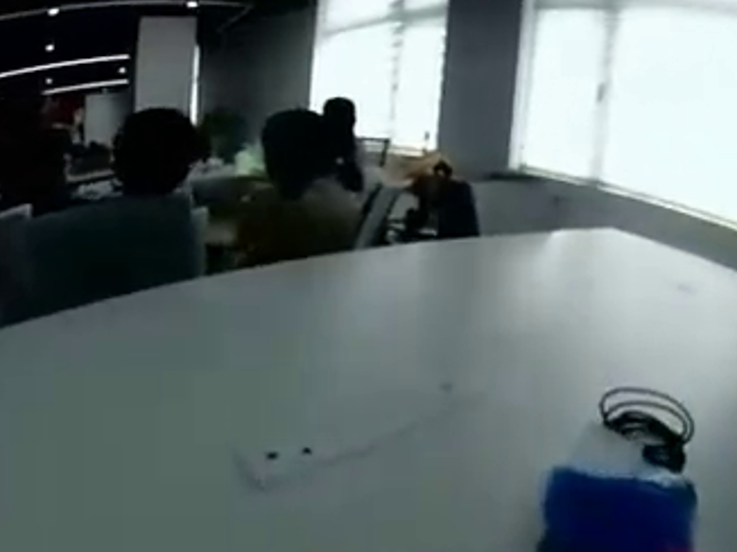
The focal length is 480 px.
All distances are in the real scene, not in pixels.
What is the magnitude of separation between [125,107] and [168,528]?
5570 mm

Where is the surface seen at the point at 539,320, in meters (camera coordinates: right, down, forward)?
(0.260, 0.064, 0.699)

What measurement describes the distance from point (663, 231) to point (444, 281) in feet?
5.78

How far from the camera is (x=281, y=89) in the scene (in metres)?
4.58

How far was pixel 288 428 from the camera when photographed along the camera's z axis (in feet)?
1.52

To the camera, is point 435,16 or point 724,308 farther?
point 435,16

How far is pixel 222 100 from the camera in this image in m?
5.38

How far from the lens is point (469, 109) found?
2933mm

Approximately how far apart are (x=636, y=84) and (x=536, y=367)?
2.19 metres

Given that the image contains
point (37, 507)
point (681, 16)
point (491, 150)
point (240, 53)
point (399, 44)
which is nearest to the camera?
point (37, 507)

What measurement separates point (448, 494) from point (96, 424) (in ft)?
1.32

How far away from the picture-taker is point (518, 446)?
42.3 cm

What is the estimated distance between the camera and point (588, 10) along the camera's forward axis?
2162 millimetres

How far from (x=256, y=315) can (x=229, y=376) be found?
18.0 centimetres

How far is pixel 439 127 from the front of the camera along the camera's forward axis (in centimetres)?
316.5

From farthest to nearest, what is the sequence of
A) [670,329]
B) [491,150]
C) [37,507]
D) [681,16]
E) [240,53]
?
[240,53] > [491,150] > [681,16] > [670,329] > [37,507]

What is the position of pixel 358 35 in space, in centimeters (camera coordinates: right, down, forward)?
(-14.5, -206.8, 373.0)

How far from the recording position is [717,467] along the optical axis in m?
0.36

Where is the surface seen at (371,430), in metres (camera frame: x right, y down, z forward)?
(0.002, 0.153, 0.457)

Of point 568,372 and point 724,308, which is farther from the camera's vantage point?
point 724,308

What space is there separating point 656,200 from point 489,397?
208.6cm

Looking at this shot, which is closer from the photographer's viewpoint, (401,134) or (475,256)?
(475,256)

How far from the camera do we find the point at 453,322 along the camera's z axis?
696 mm
